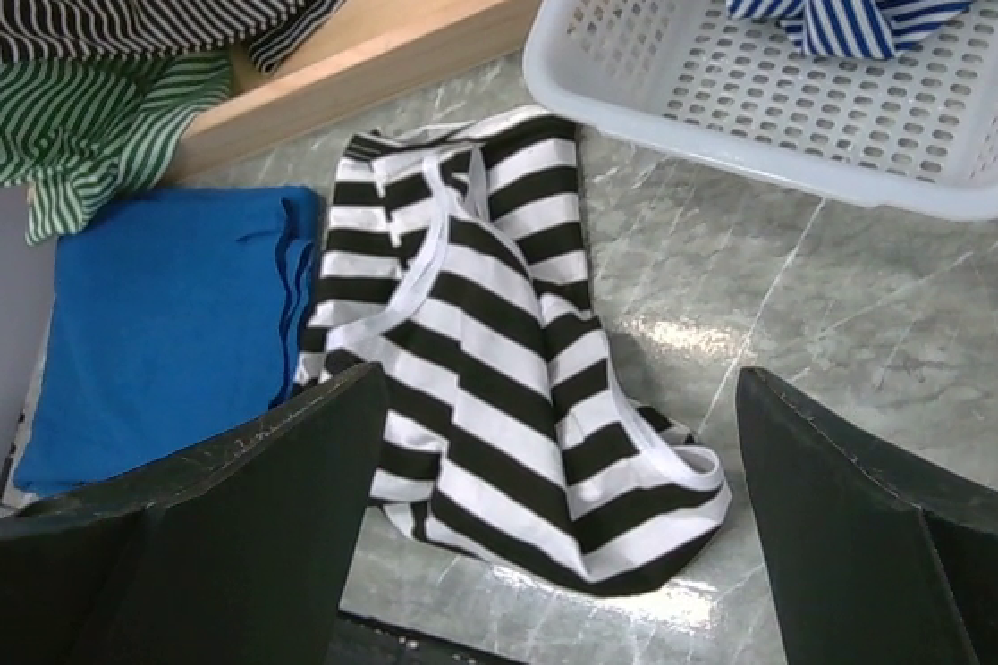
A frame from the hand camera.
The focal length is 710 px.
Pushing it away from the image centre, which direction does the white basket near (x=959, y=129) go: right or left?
right

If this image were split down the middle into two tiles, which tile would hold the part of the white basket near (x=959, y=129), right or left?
right

